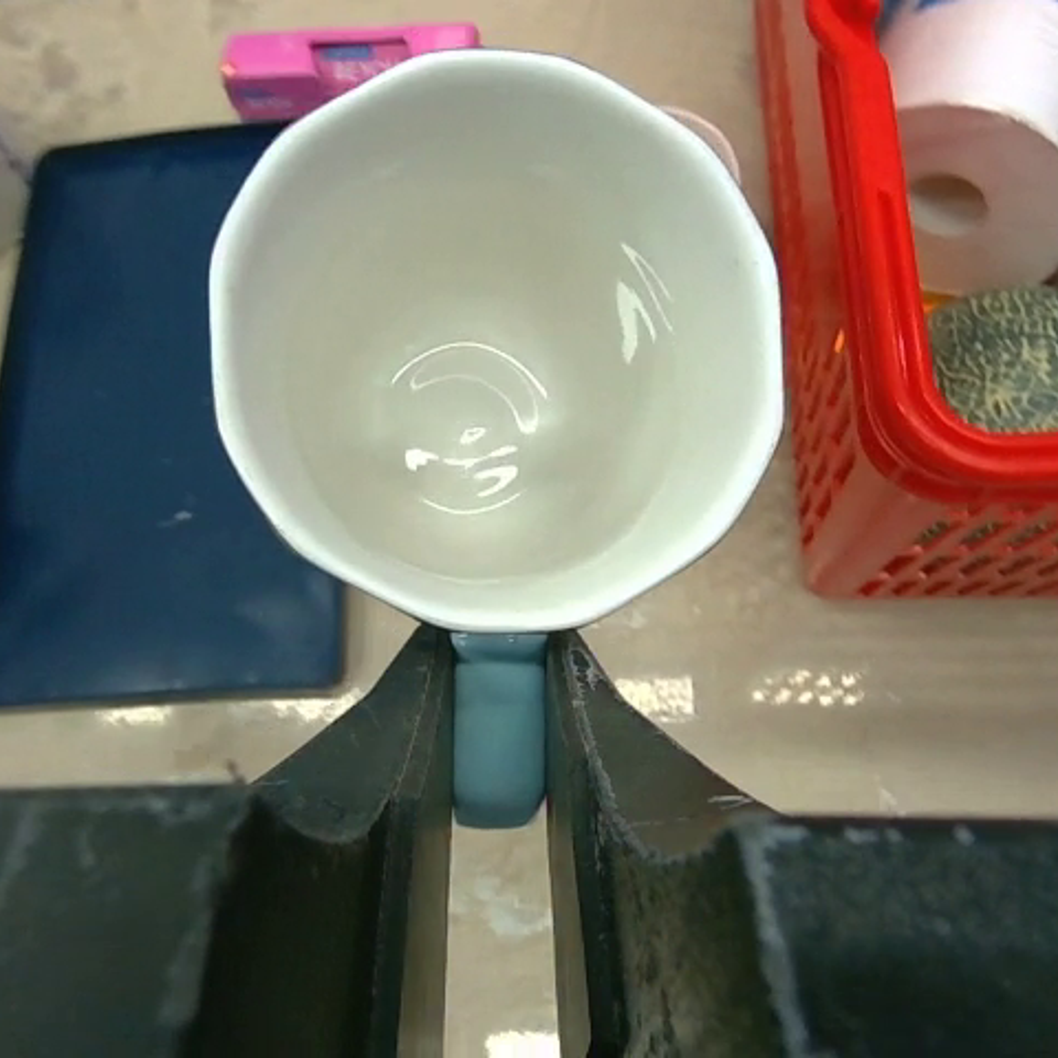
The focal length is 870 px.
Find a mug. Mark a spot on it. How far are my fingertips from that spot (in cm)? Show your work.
Where the fingertips would meet: at (500, 647), depth ≈ 14.9 cm
Mug: at (494, 296), depth ≈ 15.0 cm
Ahead = object depth - fingertip depth = 15.0 - 14.9 = 0.1 cm
Right of the fingertips ≈ -0.1 cm
Down from the fingertips ≈ -6.0 cm
Distance = sqrt(ahead^2 + right^2 + down^2) = sqrt(0.1^2 + (-0.1)^2 + (-6.0)^2) = 6.0 cm
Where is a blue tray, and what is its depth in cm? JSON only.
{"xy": [131, 578], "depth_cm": 46.5}
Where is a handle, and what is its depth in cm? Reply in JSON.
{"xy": [499, 682], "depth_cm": 13.3}
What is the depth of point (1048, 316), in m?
0.320
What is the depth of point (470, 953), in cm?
38.9
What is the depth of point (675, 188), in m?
0.129
